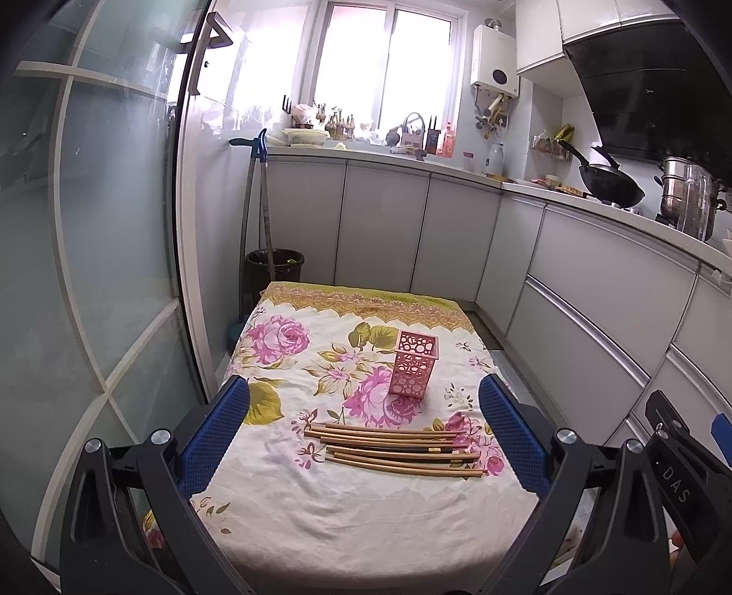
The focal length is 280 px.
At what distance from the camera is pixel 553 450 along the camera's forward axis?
0.205ft

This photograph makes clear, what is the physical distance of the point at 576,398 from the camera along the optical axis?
71.6 cm

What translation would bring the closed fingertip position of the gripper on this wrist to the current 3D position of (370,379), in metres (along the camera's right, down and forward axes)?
(0.009, 0.119, 0.395)

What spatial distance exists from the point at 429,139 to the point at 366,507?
1979 mm

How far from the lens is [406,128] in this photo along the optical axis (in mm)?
1647

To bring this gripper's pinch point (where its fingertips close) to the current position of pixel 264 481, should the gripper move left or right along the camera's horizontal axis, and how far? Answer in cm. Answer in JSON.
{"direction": "left", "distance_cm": 13.2}

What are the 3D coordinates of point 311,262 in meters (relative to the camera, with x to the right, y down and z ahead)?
(-0.278, -0.189, 1.406)

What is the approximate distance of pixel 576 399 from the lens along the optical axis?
718mm

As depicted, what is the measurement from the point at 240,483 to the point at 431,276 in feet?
4.482

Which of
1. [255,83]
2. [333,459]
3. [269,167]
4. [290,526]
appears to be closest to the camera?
[290,526]

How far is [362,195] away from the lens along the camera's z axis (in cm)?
128.1

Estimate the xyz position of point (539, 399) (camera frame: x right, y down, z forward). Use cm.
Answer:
(70.6, 40.9, 94.0)

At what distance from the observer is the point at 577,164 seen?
1243 mm

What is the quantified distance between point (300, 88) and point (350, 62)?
1.361 ft

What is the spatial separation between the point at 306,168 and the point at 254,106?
408mm

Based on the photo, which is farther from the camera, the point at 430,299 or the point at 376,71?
the point at 376,71

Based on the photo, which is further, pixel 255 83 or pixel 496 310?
pixel 496 310

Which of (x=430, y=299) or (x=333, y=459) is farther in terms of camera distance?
(x=430, y=299)

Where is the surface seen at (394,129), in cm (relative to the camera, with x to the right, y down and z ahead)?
(19.0, -115.2, 166.7)

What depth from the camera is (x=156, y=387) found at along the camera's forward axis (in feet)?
1.306

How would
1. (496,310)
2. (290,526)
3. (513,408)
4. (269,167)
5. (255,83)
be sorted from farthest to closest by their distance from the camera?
(496,310)
(269,167)
(255,83)
(290,526)
(513,408)

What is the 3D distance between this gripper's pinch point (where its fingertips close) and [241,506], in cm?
29.3

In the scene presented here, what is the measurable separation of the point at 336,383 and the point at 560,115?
2.136 m

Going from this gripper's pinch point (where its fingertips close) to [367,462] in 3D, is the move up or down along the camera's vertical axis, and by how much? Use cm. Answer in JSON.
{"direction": "down", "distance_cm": 19.6}

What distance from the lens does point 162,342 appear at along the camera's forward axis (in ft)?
1.405

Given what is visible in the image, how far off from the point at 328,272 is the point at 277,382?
1007 millimetres

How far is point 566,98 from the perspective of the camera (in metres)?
1.173
